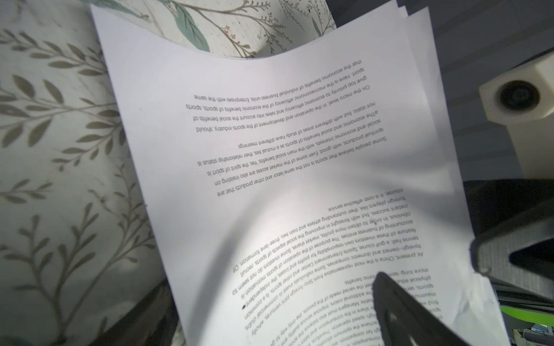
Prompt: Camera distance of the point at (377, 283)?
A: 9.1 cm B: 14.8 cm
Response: A: 9.1 cm

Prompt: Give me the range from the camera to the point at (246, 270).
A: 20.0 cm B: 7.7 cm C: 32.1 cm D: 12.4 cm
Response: D: 12.4 cm

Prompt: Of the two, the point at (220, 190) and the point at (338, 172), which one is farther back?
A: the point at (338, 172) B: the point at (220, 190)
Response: A: the point at (338, 172)

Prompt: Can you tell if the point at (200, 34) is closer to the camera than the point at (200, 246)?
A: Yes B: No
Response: B: No

